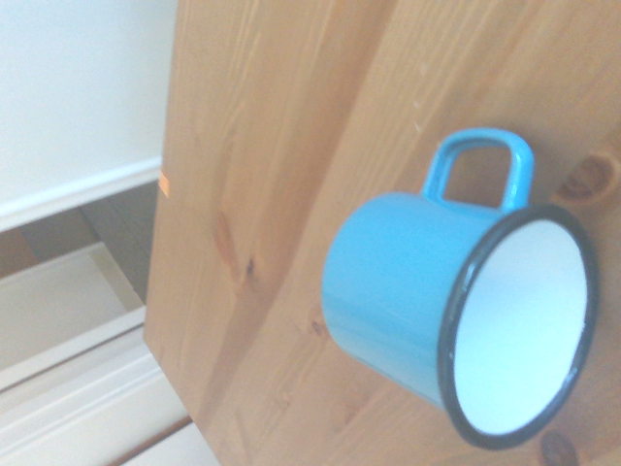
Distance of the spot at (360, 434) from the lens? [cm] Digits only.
43.2
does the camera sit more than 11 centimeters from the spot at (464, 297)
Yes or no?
yes
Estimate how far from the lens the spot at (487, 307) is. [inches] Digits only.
8.6
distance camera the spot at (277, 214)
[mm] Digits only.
412
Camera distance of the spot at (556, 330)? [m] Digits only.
0.238
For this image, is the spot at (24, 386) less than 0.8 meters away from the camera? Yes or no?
no
